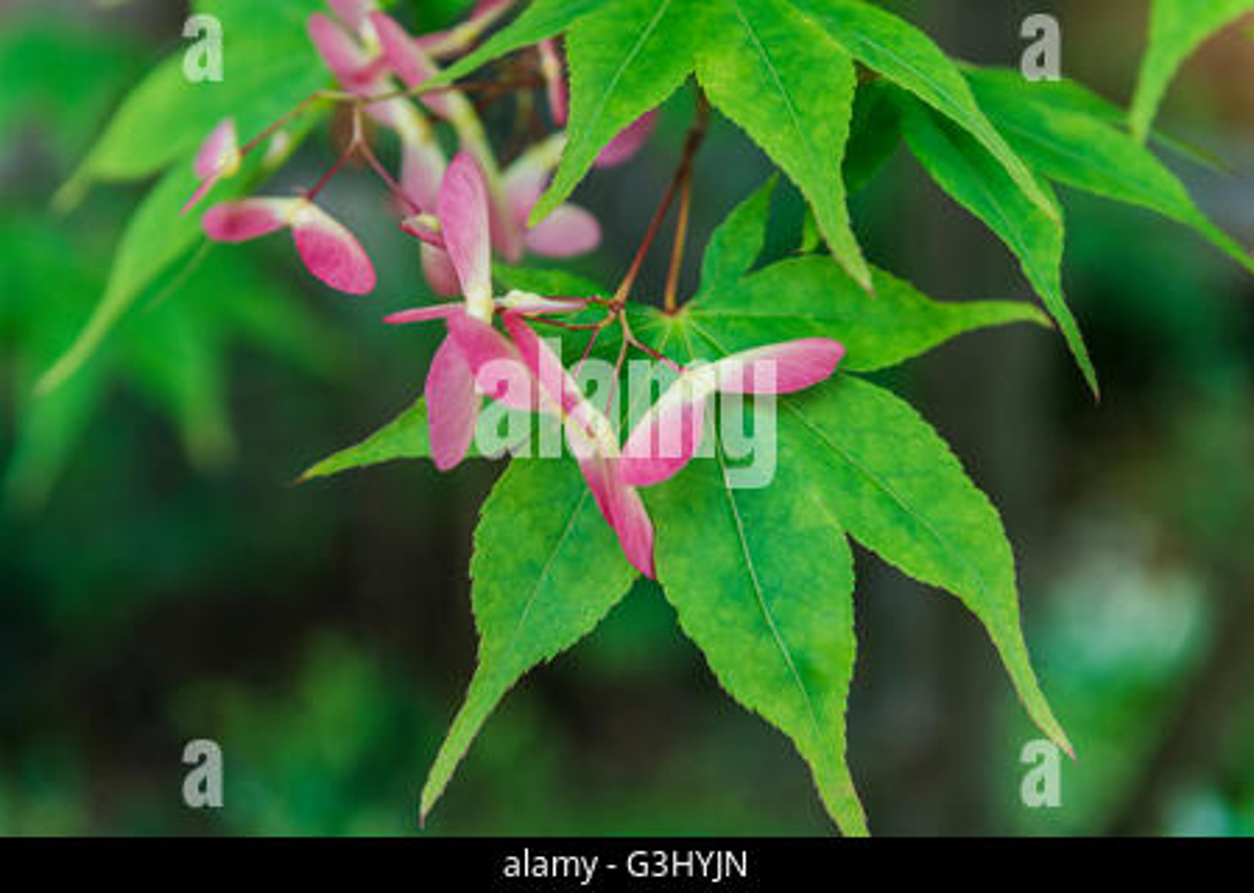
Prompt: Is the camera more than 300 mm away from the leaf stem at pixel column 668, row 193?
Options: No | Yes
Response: No

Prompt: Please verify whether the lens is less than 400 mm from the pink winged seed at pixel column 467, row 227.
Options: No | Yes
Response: Yes

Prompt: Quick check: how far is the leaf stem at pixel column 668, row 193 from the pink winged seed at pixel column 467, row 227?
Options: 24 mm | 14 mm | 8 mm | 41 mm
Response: 24 mm

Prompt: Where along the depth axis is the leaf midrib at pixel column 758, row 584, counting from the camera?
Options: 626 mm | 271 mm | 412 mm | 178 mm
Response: 178 mm

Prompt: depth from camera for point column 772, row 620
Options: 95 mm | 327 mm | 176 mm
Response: 176 mm

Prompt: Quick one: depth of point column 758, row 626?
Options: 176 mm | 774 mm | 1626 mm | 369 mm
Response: 176 mm

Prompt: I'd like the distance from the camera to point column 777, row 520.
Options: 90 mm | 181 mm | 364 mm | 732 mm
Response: 181 mm

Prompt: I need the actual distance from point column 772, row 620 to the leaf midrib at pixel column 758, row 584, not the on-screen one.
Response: 4 mm

